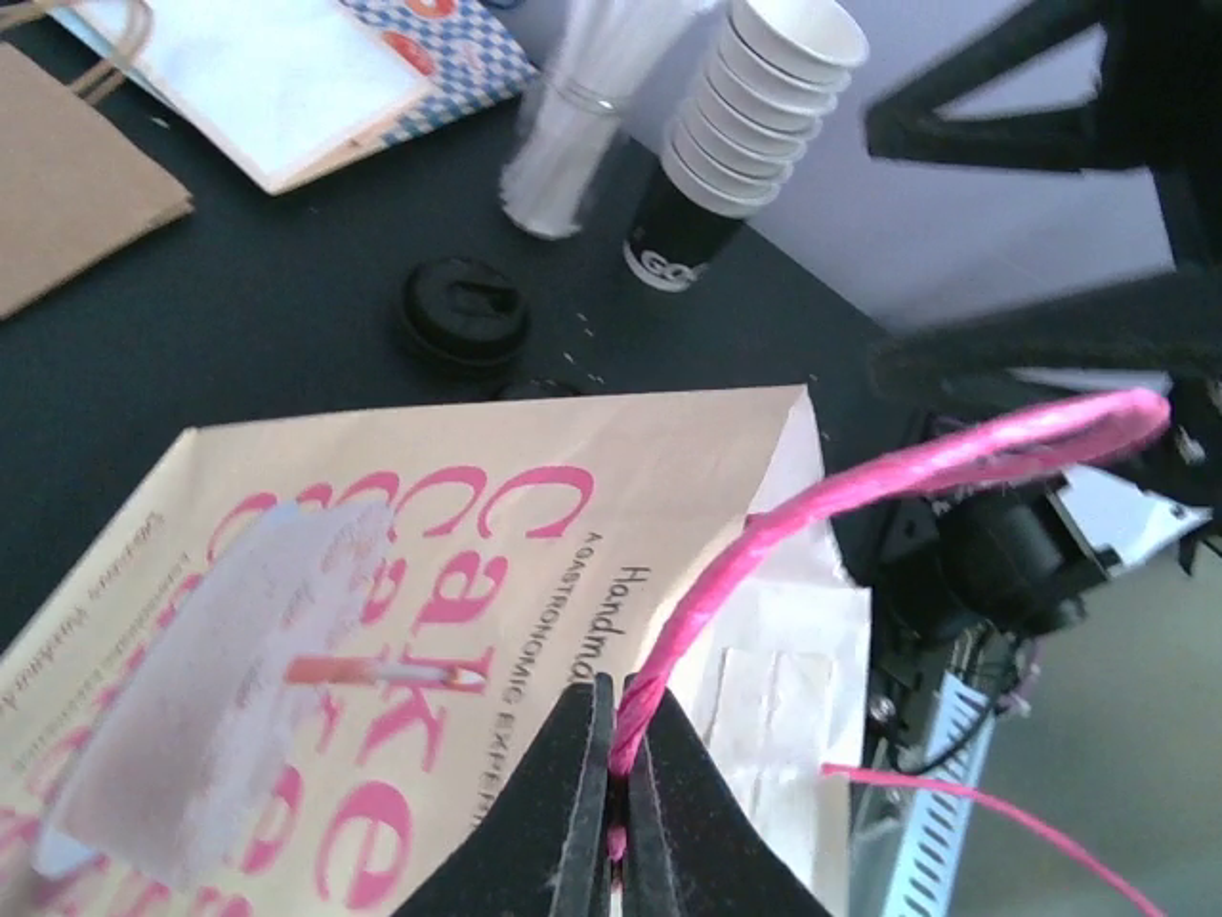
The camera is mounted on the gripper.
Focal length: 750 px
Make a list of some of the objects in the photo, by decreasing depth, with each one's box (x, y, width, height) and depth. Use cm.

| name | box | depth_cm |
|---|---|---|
| blue patterned paper bag | [340, 0, 195, 145] | 60.3 |
| white paper bag | [52, 0, 381, 193] | 50.1 |
| clear cup of straws | [500, 69, 128, 172] | 50.0 |
| black round lid | [495, 378, 91, 23] | 47.7 |
| black round lid | [397, 258, 134, 116] | 46.9 |
| paper cup stack | [624, 0, 245, 292] | 44.3 |
| brown kraft paper bag | [0, 0, 193, 319] | 42.4 |

